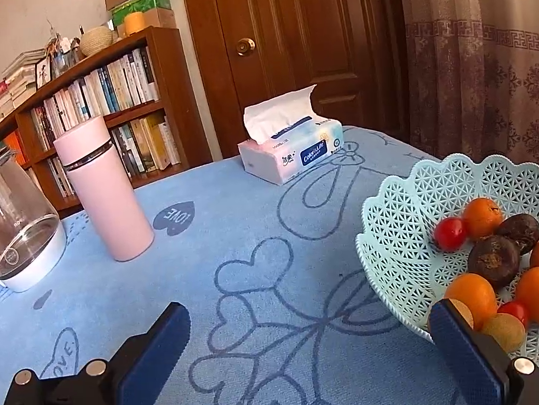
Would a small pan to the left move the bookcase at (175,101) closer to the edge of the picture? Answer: No.
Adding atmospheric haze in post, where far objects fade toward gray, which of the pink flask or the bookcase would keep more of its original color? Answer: The pink flask.
